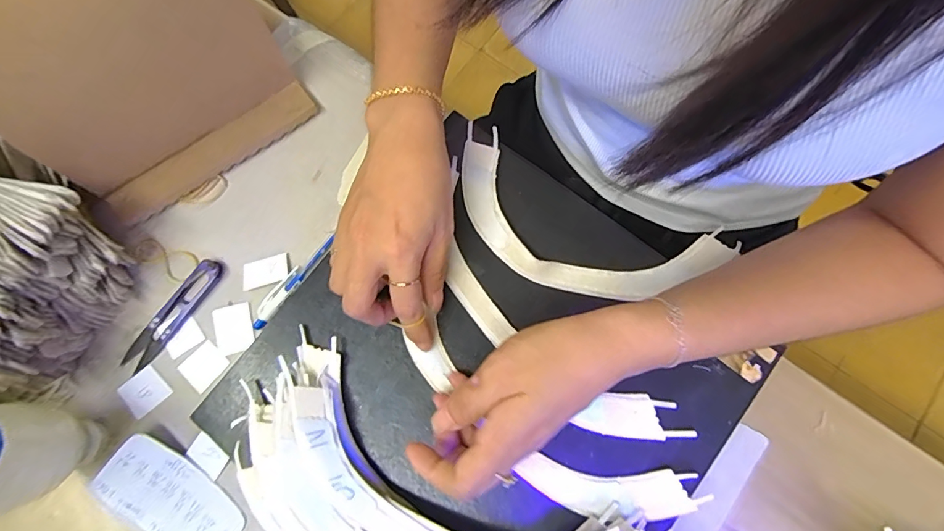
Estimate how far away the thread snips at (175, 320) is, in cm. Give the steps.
Endpoints: (224, 264), (132, 374)
Actual span ≈ 11.2 cm
Span in pixels = √((224 - 132)² + (374 - 264)²) = 143 px
Focal length ≈ 450 px
Depth = focal length × actual span / span in pixels = 450 × 11.2 / 143 = 35.2 cm
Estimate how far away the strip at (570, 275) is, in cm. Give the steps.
Endpoints: (467, 131), (737, 254)
Actual span ≈ 22.2 cm
Span in pixels = √((737 - 467)² + (254 - 131)²) = 297 px
Depth = focal length × actual span / span in pixels = 450 × 22.2 / 297 = 33.6 cm
